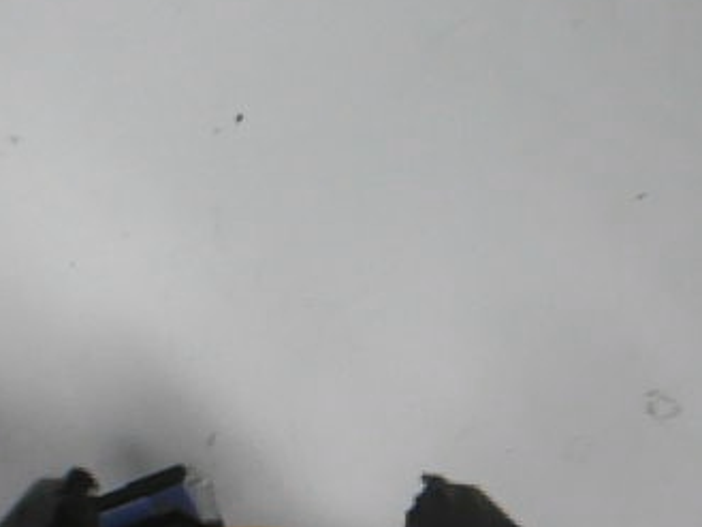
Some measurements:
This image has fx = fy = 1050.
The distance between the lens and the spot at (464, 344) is 23.6 cm.
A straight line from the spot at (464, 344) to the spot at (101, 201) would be 8.6 cm long.
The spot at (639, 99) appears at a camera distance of 25.9 cm.
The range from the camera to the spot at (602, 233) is 25.2 cm.
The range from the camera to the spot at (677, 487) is 25.4 cm.
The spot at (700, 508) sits 25.6 cm from the camera.
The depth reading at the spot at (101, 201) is 20.6 cm.
